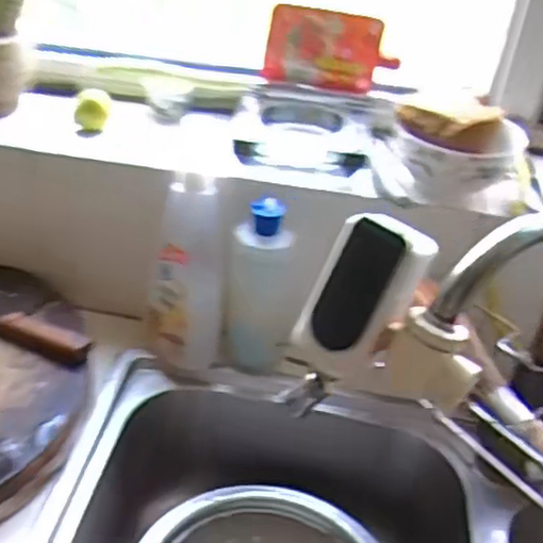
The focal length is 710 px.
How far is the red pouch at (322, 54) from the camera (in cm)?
84.0
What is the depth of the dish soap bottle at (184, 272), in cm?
78.9
